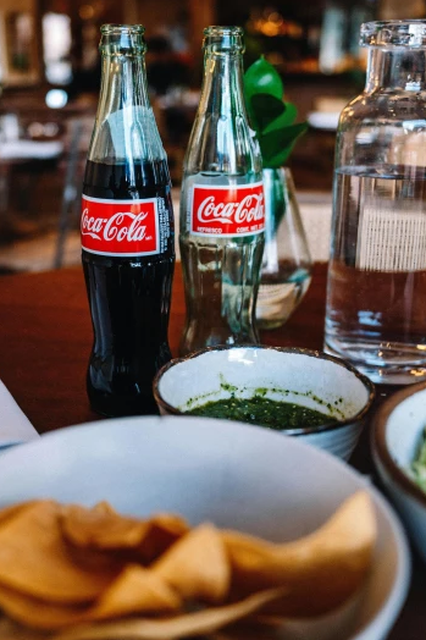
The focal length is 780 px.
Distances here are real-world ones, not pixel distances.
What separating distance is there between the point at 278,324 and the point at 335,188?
188 millimetres

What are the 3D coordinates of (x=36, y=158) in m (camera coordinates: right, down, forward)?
(-0.71, -0.65, 3.09)

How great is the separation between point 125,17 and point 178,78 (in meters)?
4.40

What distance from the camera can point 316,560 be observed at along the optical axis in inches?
15.0

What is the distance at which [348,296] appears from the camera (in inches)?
34.3

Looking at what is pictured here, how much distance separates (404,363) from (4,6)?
1480 cm

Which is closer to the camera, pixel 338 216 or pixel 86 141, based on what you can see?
pixel 338 216

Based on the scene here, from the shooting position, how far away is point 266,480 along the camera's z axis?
468 mm

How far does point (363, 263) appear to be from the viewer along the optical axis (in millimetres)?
856

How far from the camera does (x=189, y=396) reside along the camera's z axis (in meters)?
0.62

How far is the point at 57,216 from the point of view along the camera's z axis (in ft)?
11.7

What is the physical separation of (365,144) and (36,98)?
7930mm

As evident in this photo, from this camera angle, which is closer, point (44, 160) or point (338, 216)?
point (338, 216)

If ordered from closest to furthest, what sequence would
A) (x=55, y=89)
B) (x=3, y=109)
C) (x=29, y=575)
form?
(x=29, y=575) < (x=3, y=109) < (x=55, y=89)

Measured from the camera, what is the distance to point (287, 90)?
23.0 ft

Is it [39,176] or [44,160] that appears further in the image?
[39,176]

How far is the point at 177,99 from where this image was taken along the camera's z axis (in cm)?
681

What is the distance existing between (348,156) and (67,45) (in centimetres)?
1402

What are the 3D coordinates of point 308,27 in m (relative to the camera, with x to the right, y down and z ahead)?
(1.44, -4.42, 11.71)

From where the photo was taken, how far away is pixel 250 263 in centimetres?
84

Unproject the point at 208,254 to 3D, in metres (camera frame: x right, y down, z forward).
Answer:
(-0.01, -0.07, 0.83)

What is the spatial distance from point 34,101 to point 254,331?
6.48m

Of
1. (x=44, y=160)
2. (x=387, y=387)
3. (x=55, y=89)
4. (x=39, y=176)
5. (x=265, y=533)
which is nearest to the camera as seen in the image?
(x=265, y=533)
